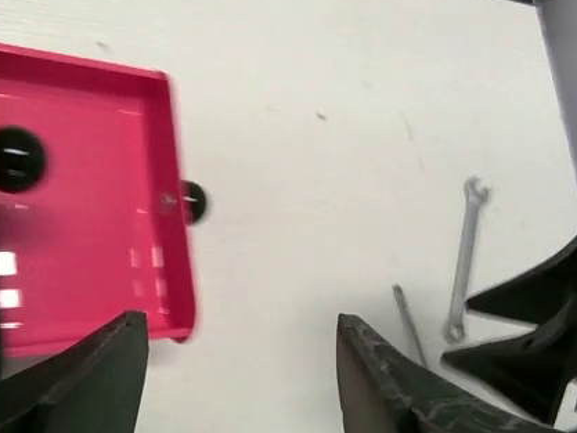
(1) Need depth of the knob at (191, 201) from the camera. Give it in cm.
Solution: 35.1 centimetres
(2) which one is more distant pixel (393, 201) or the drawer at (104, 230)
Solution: pixel (393, 201)
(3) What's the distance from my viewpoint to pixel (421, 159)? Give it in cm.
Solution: 58.5 centimetres
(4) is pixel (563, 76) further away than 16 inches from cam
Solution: yes
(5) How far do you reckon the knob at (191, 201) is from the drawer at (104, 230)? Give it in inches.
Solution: 2.3 inches
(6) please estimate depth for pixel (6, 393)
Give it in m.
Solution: 0.084 metres
